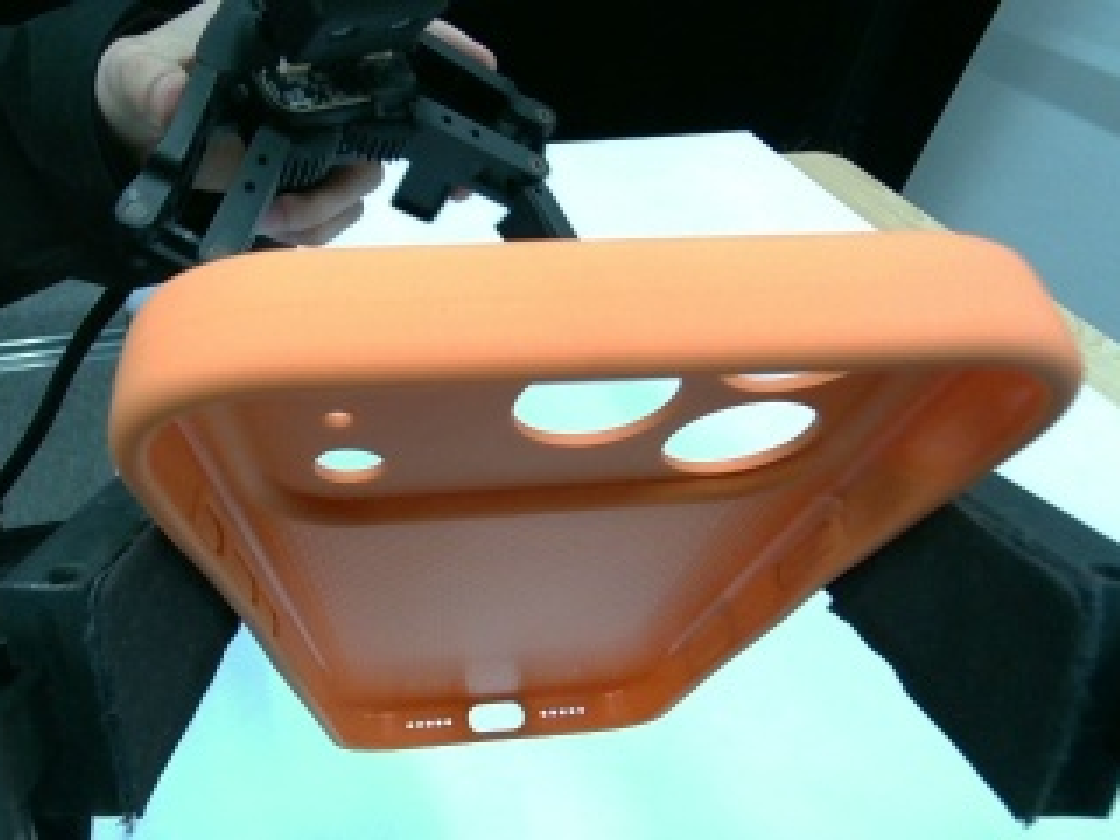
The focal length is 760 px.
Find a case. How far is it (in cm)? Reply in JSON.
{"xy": [572, 526], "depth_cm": 8.3}
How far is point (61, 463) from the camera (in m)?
1.239
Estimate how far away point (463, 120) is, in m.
0.242
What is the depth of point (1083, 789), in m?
0.068
